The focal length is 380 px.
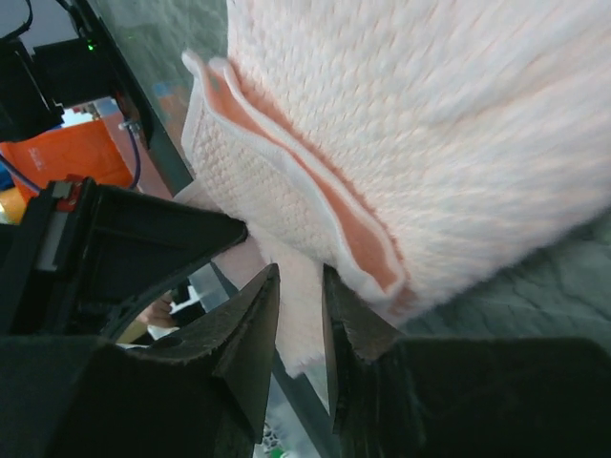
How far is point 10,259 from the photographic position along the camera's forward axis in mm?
163

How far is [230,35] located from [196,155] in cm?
7.2

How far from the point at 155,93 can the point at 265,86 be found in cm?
22.7

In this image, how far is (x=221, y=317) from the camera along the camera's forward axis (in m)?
0.093

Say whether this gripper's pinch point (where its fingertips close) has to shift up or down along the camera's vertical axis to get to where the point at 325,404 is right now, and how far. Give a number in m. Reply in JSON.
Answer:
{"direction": "down", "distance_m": 0.120}

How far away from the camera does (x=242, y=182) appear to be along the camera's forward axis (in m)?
0.180

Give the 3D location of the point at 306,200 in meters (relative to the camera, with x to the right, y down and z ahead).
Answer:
(-0.002, -0.010, 0.143)

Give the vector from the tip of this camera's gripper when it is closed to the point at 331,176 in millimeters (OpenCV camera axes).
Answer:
(11, -35, -24)

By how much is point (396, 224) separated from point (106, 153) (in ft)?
4.083

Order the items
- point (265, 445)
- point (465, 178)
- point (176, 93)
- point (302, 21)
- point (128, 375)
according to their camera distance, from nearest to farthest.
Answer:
point (128, 375), point (465, 178), point (302, 21), point (176, 93), point (265, 445)

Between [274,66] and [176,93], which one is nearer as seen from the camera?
[274,66]

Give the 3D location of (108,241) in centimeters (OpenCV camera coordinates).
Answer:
(-10.8, 0.8, 19.7)

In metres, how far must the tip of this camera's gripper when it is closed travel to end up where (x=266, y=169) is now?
0.046

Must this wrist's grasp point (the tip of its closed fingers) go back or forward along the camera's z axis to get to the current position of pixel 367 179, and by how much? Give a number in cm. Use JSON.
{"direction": "back", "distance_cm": 3.5}

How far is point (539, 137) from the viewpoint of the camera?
0.225 feet

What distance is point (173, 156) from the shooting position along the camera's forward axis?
36.7cm

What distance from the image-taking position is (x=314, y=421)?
1.109 feet

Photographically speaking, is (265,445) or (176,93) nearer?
(176,93)

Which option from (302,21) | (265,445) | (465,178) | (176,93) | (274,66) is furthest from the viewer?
(265,445)

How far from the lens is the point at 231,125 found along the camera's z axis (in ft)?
0.491

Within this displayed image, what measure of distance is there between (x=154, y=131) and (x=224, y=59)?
10.88 inches

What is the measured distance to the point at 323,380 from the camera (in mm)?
267

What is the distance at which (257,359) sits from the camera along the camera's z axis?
0.110 meters

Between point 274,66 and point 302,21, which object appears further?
point 274,66

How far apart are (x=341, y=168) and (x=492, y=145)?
53 mm

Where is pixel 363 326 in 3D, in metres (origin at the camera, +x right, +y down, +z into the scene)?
(0.011, 0.023, 0.086)

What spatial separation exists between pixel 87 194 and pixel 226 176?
70 mm
